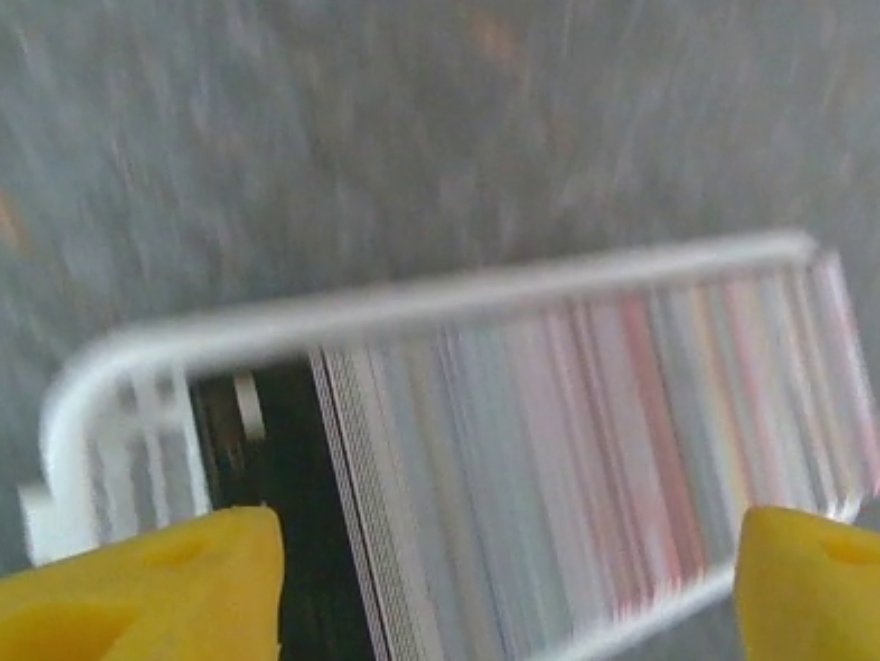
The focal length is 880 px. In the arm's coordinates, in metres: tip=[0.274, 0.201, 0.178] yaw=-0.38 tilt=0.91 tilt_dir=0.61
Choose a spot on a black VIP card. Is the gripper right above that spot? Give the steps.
Black VIP card: pixel (260, 417)
Going straight down, the gripper lands at: (141, 496)
Offset right in the image ≈ 0.015 m
Offset up in the image ≈ 0.019 m
Image right, in the arm's axes = (cos(yaw), sin(yaw)) = (cos(-0.38), sin(-0.38)) = (0.929, -0.371)
Image up, in the arm's axes = (-sin(yaw), cos(yaw)) = (0.371, 0.929)
Move = offset right × image right + offset up × image up = 0.015 × (0.929, -0.371) + 0.019 × (0.371, 0.929) = (0.021, 0.012) m
New position = tip + move = (0.274, 0.201) + (0.021, 0.012) = (0.295, 0.213) m
Length of the move = √(0.021² + 0.012²) = 0.024 m
Lined up (within 0.02 m)? 0.024 ≥ 0.02, so no
